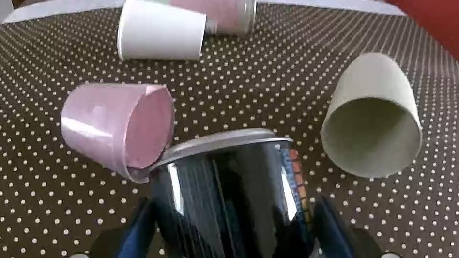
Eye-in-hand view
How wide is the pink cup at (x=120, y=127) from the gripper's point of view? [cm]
6.0 cm
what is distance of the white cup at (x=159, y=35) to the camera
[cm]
28.9 cm
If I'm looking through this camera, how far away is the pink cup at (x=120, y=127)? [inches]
6.8 in
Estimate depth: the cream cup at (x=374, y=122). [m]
0.243 m
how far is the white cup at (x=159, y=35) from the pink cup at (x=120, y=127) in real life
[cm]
14.9 cm
